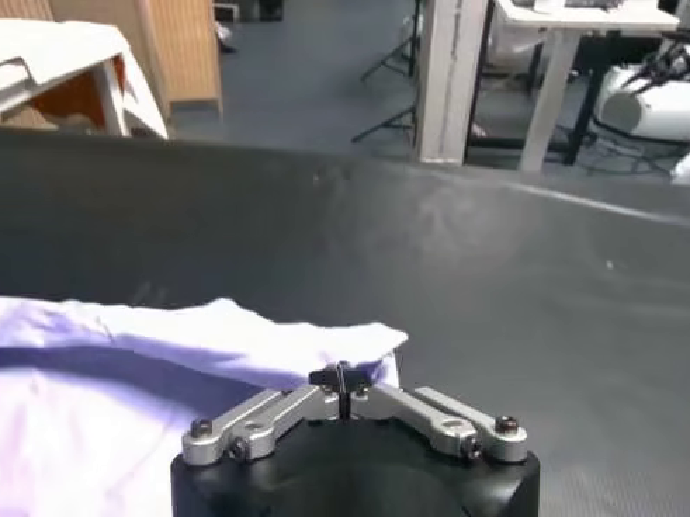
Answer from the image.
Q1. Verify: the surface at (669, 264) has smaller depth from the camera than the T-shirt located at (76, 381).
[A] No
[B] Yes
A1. A

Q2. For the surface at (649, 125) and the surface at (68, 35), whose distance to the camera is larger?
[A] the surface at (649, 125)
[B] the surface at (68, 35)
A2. A

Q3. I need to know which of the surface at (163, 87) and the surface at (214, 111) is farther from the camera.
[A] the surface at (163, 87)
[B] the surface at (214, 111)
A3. B

